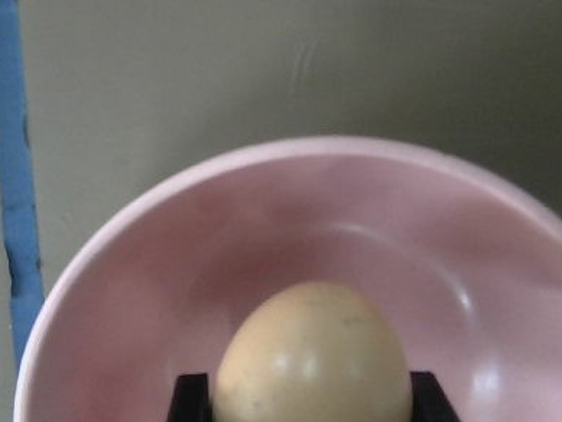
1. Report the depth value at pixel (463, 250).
16.7 cm
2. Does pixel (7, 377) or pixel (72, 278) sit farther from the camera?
pixel (7, 377)
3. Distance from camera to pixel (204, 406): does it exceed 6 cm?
yes
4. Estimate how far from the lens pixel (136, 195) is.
18.6 cm
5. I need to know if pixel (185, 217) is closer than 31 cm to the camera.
yes
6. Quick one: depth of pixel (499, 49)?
17.6 cm
